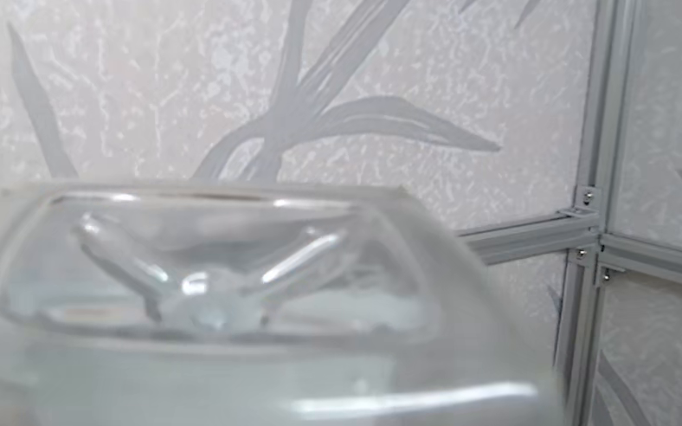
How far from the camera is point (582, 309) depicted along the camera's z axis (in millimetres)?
799

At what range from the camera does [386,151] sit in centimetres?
60.0

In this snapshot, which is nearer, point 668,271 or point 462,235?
point 462,235

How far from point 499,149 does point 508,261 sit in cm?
12.4

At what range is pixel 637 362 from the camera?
2.569ft

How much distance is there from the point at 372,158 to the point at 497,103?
167 millimetres

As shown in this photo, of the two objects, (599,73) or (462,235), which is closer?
(462,235)

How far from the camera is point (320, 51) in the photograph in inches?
20.87

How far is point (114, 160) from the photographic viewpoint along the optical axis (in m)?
0.435

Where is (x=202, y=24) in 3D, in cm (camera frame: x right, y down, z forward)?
(-11.4, -14.3, 45.6)

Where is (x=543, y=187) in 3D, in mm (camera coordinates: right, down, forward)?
(221, -29, 752)

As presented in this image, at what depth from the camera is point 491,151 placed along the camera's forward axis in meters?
0.686

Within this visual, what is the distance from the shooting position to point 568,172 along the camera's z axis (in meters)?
0.771

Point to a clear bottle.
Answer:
(209, 405)

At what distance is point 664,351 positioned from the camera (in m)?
0.761

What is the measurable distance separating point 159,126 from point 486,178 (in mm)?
382

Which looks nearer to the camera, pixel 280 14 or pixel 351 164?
pixel 280 14

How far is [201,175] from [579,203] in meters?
0.486
